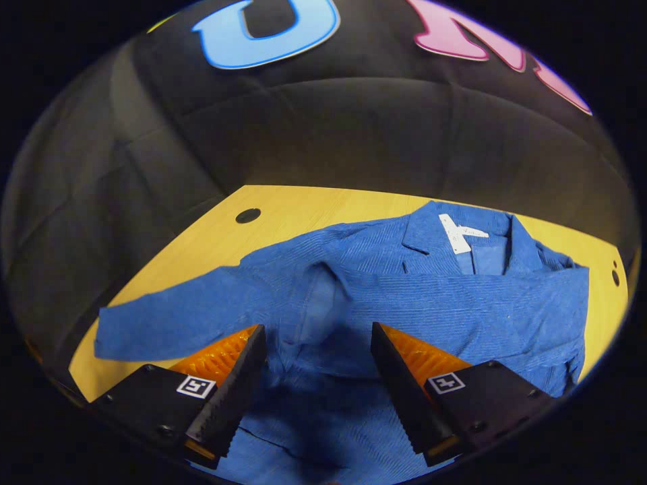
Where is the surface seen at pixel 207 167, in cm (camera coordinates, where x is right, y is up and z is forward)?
(-33.9, 25.6, 54.1)

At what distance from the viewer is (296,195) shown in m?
0.455

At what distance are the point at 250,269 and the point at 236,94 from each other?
15.58 inches

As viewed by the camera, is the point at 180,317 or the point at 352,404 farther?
the point at 180,317

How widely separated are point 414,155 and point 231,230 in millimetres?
365

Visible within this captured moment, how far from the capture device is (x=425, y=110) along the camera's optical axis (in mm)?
249

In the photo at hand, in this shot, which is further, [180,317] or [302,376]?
[180,317]

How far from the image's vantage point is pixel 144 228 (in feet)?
1.728

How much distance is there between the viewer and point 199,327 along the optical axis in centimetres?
20.1

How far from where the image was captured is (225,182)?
578mm

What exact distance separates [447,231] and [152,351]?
1.486ft

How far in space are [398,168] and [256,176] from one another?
34.4 cm

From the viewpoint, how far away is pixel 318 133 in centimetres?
35.7

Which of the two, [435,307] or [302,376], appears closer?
[302,376]

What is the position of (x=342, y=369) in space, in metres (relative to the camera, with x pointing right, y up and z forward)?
(0.017, -0.122, 0.155)

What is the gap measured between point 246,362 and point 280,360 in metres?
0.083

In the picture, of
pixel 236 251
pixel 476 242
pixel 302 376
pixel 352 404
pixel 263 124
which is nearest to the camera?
pixel 352 404

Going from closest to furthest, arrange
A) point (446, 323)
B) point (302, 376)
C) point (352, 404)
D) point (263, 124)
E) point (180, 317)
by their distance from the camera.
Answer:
1. point (352, 404)
2. point (302, 376)
3. point (446, 323)
4. point (180, 317)
5. point (263, 124)

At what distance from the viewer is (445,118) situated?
9.57 inches

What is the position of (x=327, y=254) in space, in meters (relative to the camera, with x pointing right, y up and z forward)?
(0.006, -0.018, 0.276)

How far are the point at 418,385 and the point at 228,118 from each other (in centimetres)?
55.2

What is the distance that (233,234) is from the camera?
0.365 metres

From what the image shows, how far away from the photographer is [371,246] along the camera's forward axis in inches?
11.33
